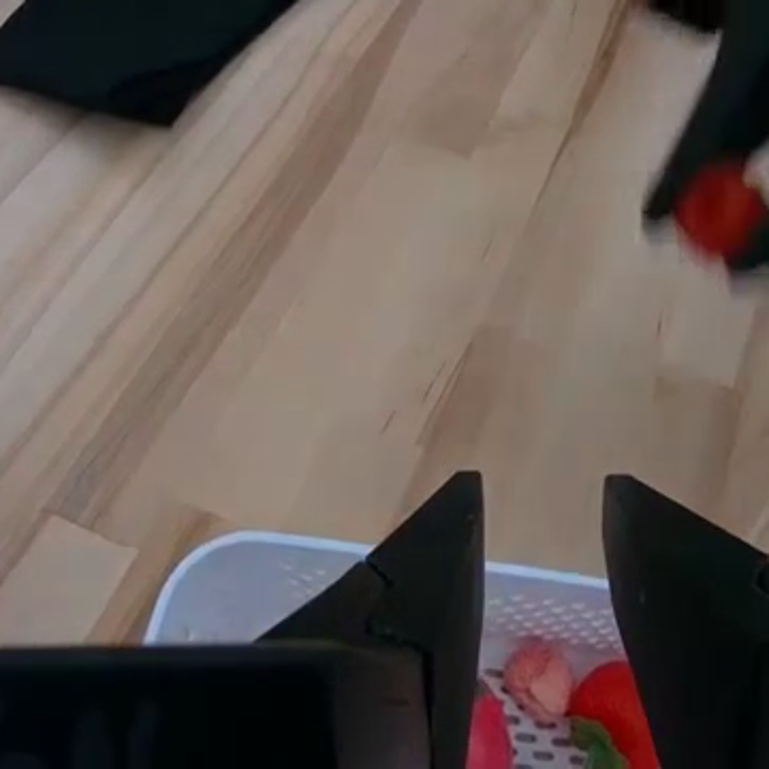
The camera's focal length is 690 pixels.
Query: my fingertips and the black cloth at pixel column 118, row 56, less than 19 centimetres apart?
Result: No.
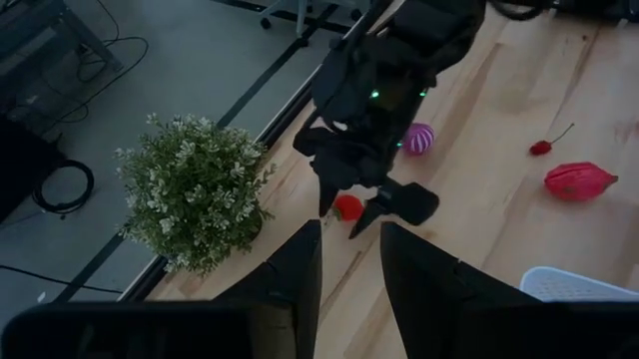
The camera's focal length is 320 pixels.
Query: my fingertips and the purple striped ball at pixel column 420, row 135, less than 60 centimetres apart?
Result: Yes.
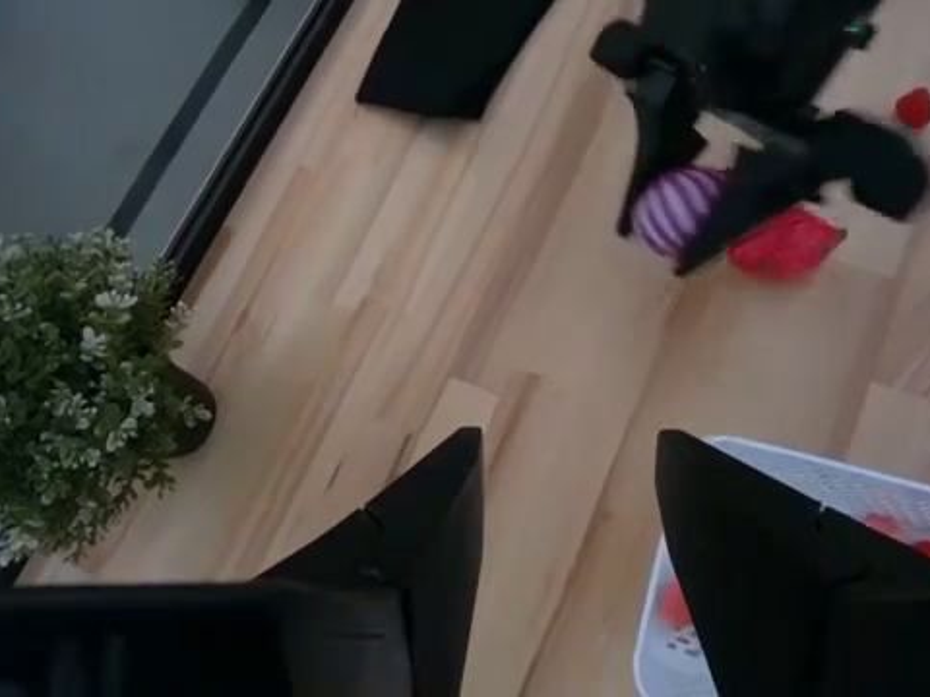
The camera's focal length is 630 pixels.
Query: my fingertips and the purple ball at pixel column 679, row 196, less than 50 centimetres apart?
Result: Yes.
